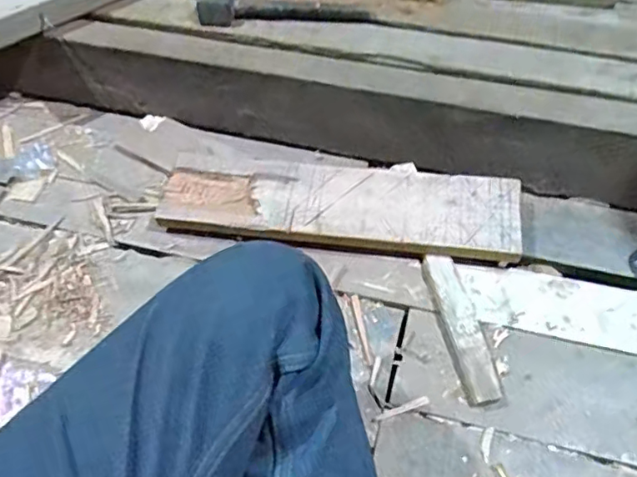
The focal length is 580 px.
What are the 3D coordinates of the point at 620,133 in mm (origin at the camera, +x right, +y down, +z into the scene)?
(370, -129, 705)

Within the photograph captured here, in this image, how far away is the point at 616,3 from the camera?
0.821m

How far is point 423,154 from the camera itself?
2.625 feet

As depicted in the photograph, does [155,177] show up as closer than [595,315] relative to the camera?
No

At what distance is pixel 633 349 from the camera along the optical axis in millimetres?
665

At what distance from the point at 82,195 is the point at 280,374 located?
1.794ft

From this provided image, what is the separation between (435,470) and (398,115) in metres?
0.453

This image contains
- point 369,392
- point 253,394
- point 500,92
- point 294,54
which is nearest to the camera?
point 253,394

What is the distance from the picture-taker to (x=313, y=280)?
454 millimetres

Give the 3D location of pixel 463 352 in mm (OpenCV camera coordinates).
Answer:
(166, 131, 662)

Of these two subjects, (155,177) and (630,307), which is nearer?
(630,307)

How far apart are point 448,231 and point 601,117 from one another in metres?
0.235

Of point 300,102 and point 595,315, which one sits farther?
point 300,102

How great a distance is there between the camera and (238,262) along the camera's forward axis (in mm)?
453

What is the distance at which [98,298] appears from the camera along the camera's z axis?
73.3 centimetres

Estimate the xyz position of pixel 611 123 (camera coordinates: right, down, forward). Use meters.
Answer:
(0.360, -0.141, 0.708)

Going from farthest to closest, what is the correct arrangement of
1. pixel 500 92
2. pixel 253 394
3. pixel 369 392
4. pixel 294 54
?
pixel 294 54, pixel 500 92, pixel 369 392, pixel 253 394

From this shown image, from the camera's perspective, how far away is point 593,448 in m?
0.608

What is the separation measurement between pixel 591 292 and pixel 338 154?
15.44 inches

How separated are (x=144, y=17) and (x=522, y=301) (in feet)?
2.362

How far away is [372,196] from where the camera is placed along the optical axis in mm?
757

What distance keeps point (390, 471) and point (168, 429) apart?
0.968 feet

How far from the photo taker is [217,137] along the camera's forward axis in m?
0.895
